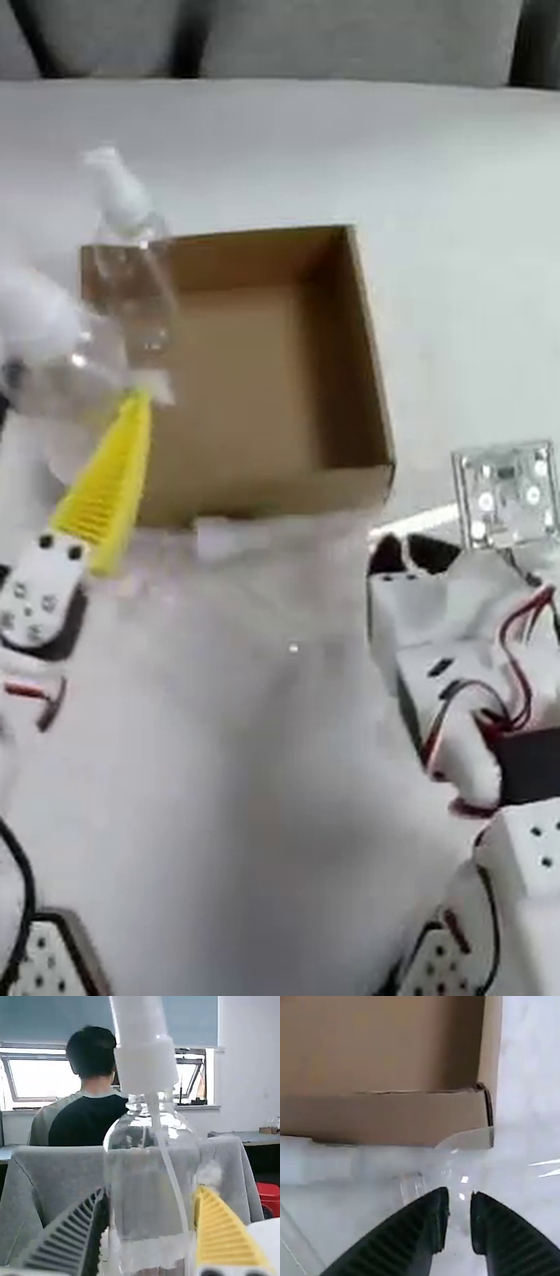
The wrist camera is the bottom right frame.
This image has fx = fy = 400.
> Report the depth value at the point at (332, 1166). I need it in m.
about 0.20m
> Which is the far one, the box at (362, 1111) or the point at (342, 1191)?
the point at (342, 1191)
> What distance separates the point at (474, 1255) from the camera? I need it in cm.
about 18cm
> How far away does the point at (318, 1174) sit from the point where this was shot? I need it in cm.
about 20cm
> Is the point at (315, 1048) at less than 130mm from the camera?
no
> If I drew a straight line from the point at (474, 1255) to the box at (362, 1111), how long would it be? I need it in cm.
about 8cm
